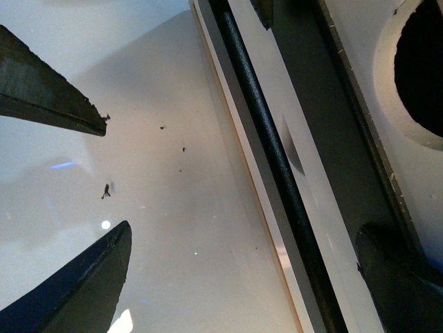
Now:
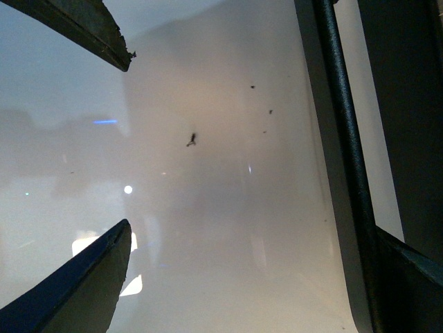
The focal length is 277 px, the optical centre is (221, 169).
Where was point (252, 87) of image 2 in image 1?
[162, 128]
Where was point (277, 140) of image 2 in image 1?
[195, 176]
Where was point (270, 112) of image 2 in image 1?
[184, 149]
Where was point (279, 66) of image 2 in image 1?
[186, 104]
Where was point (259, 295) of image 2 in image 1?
out of view
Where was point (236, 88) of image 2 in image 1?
[145, 132]
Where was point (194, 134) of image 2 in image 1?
[108, 185]
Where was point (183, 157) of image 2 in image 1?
[99, 210]
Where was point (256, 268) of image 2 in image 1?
[195, 310]
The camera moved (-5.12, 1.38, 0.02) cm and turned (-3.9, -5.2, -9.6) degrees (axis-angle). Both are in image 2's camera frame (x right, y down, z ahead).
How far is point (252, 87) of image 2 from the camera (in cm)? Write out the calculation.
Same point in image 1: (162, 128)
Lens distortion: small
Corrected for the turn = (162, 128) rotated by (3.9, 5.2, 9.6) degrees = (196, 102)
Disparity in x = 196 − 252 = -56 px
Pixels from centre = 196 − 221 = -25 px
Depth = (focal length × move right − pixels from centre × move ahead) ÷ disparity = (277 × (-5.12) − (-25) × 0.02) ÷ (-56) = (-1418.24 − (-0.5)) ÷ (-56) = -1417.74 ÷ (-56) = 25.3 cm
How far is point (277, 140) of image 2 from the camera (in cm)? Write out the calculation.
Same point in image 1: (195, 176)
Lens distortion: small
Corrected for the turn = (195, 176) rotated by (3.9, 5.2, 9.6) degrees = (221, 155)
Disparity in x = 221 − 277 = -56 px
Pixels from centre = 221 − 221 = 0 px
Depth = (focal length × move right − pixels from centre × move ahead) ÷ disparity = (277 × (-5.12) − 0 × 0.02) ÷ (-56) = (-1418.24 − 0) ÷ (-56) = -1418.24 ÷ (-56) = 25.3 cm
